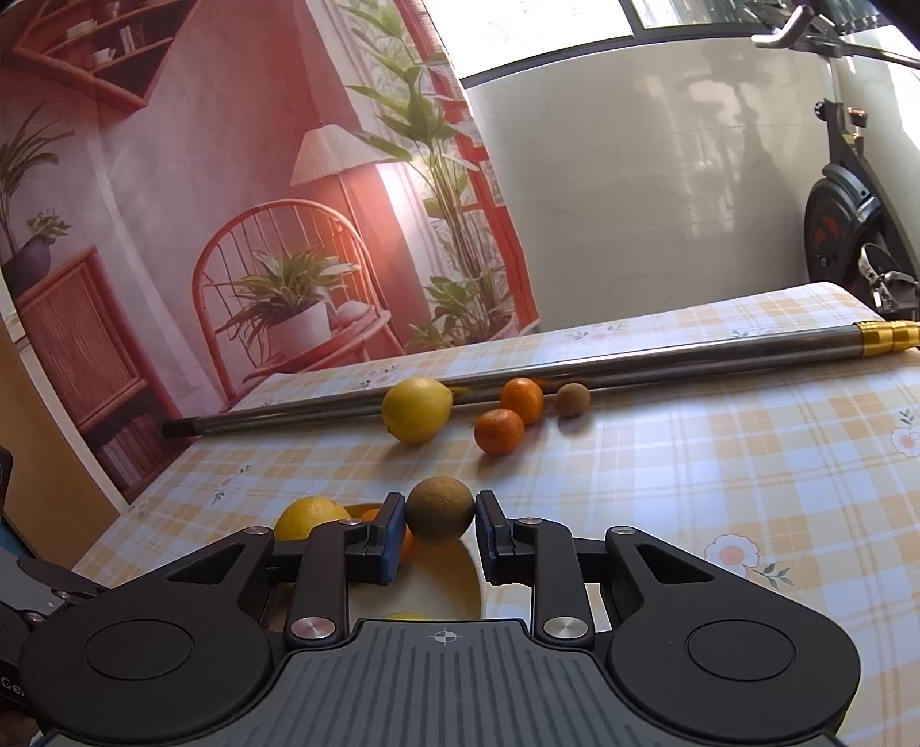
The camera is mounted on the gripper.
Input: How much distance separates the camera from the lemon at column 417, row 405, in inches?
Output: 14.1 inches
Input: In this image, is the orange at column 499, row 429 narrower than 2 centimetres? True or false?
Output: False
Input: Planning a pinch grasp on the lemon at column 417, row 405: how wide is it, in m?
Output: 0.055 metres
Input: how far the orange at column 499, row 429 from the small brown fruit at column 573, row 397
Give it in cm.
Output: 6.7 centimetres
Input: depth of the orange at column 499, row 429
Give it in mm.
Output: 315 millimetres
